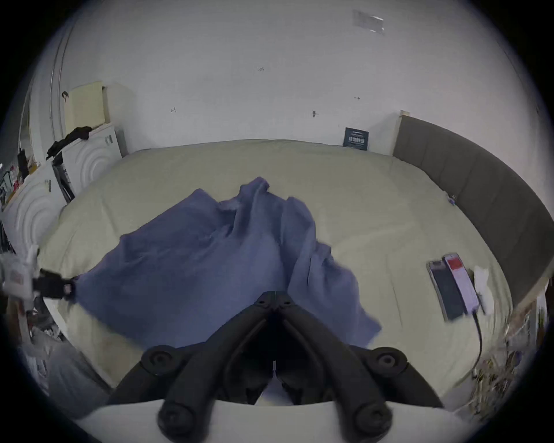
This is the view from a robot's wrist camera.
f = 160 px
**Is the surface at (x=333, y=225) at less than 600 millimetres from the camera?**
yep

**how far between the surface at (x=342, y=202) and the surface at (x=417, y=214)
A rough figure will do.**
approximately 248 millimetres

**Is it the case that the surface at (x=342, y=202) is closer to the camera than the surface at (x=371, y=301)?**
nope

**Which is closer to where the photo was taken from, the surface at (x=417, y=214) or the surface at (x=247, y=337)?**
the surface at (x=247, y=337)

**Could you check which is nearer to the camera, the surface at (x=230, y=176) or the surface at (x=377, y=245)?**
the surface at (x=377, y=245)

